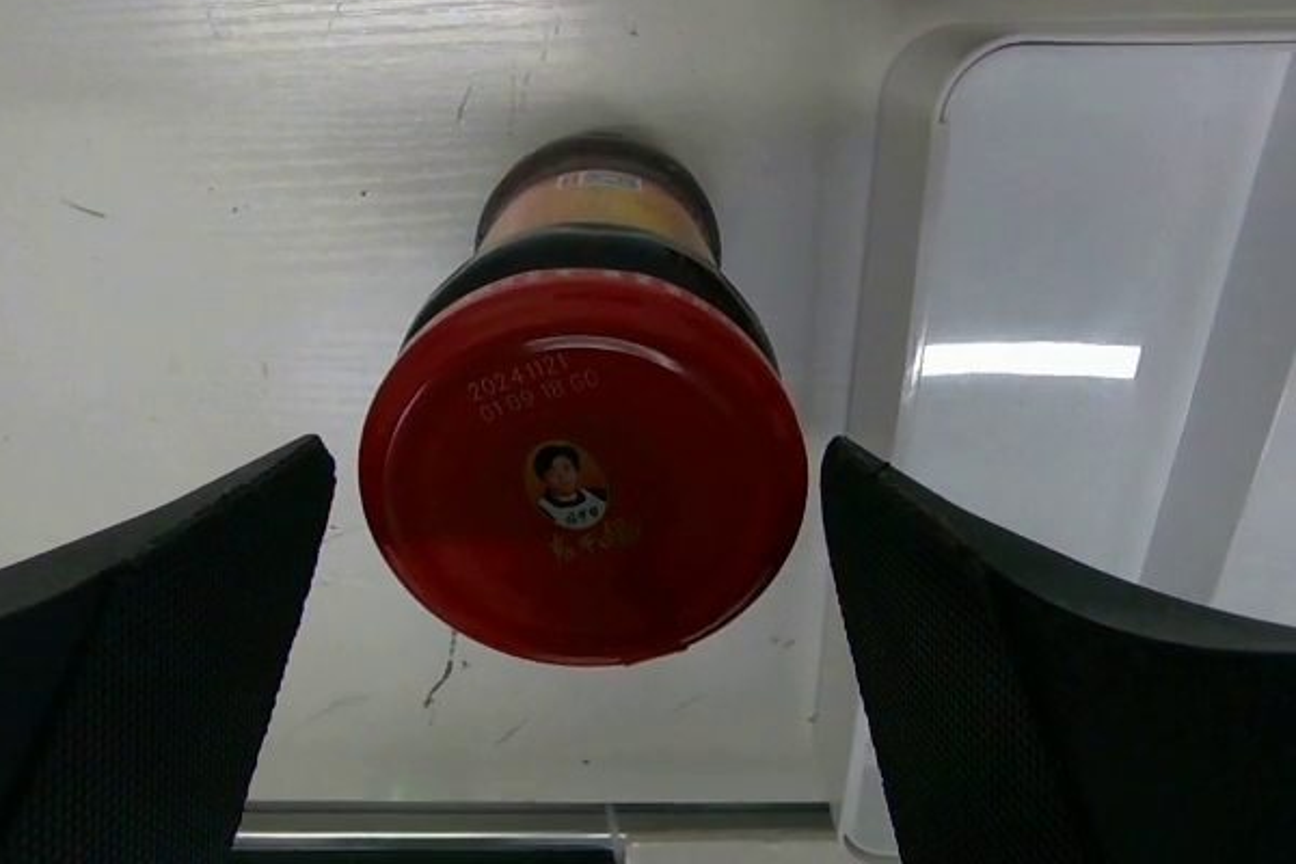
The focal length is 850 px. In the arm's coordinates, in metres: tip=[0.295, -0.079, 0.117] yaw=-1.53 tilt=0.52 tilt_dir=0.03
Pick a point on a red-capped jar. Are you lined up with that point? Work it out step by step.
Red-capped jar: pixel (584, 454)
Where the gripper would land: (570, 448)
Offset right in the picture ~ 0.004 m
Offset up in the picture ~ 0.013 m
Picture right, in the arm's axes = (cos(yaw), sin(yaw)) = (cos(-1.53), sin(-1.53)) = (0.041, -0.999)
Picture up, in the arm's axes = (-sin(yaw), cos(yaw)) = (0.999, 0.041)
Move = offset right * picture right + offset up * picture up = 0.004 * (0.041, -0.999) + 0.013 * (0.999, 0.041) = (0.013, -0.003) m
Target = tip + move = (0.295, -0.079) + (0.013, -0.003) = (0.308, -0.082) m
Length of the move = sqrt(0.013**2 + (-0.003)**2) = 0.013 m
Lined up (within 0.02 m)? 0.013 < 0.02, so yes
